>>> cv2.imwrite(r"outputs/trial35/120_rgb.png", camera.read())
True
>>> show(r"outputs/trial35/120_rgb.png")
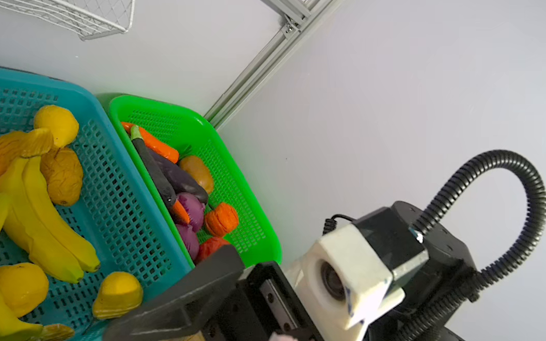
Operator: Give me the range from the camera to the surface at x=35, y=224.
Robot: Close to 444mm.
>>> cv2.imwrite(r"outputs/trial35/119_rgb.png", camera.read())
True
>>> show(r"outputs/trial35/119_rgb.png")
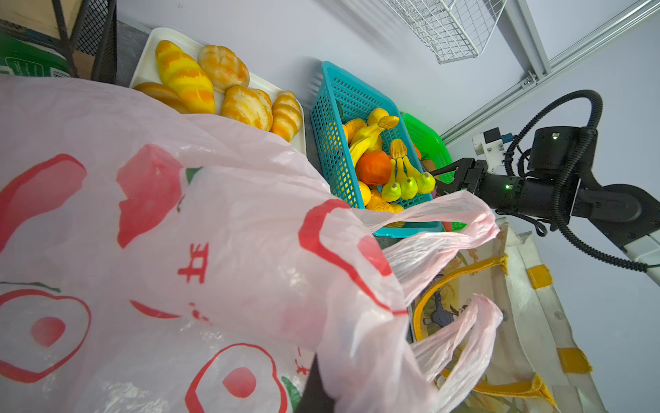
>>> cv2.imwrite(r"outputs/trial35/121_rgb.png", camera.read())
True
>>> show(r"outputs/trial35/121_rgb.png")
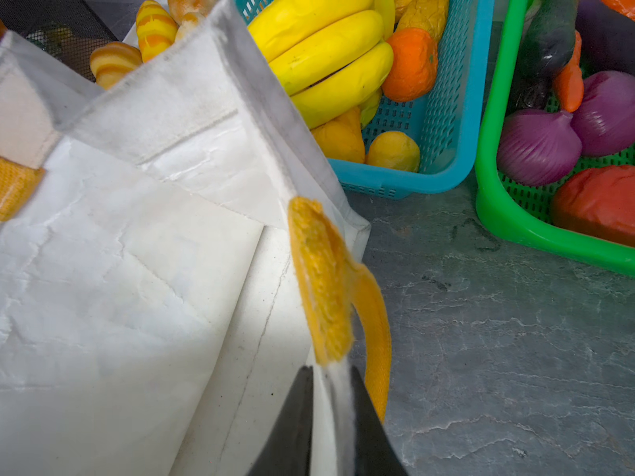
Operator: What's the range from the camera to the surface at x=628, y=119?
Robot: Around 226mm.
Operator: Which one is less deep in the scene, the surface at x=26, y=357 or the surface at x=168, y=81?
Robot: That's the surface at x=168, y=81.
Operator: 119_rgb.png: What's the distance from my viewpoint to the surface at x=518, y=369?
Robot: Estimated at 307mm.
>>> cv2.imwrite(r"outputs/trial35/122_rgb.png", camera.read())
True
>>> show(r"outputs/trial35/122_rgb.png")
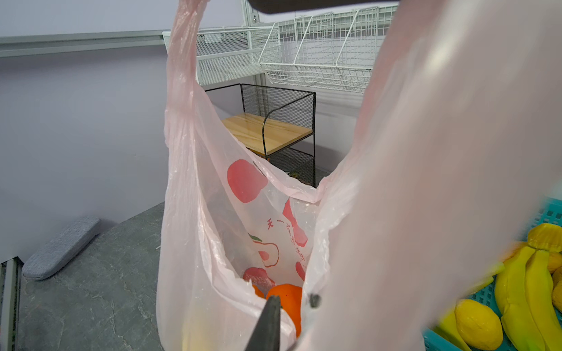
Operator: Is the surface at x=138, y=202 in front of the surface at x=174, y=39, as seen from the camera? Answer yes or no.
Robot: No
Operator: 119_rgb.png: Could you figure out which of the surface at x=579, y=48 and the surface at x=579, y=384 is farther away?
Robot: The surface at x=579, y=48, it's more distant.
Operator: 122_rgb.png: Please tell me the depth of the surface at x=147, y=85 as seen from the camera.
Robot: Roughly 607mm.
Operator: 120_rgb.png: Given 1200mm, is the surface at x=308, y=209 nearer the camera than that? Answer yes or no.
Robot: Yes
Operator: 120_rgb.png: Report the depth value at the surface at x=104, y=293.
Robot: That's 450mm.
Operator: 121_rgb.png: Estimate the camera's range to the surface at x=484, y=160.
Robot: Depth: 198mm.
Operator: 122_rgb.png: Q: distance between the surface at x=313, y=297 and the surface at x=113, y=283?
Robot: I get 529mm.
